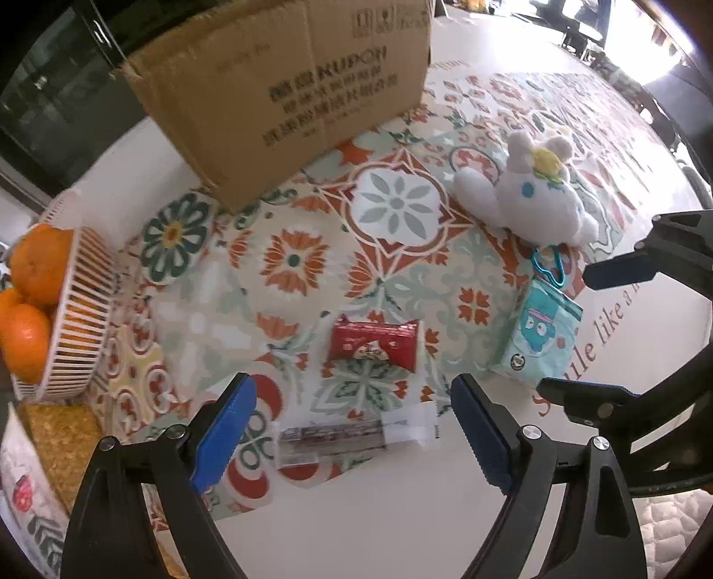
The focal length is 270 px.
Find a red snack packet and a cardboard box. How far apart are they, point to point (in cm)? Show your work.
Red snack packet: pixel (360, 340), depth ≈ 16.5 cm
Cardboard box: pixel (256, 87), depth ≈ 12.1 cm
Gap in the image plane ≈ 16.6 cm
Depth gap = 16.5 − 12.1 = 4.4 cm
Total distance = √(gap in the image plane² + depth gap²) = √(16.6² + 4.4²) = 17.2 cm
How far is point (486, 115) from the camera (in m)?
0.235
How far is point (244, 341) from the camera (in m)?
0.187
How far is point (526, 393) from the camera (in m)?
0.165
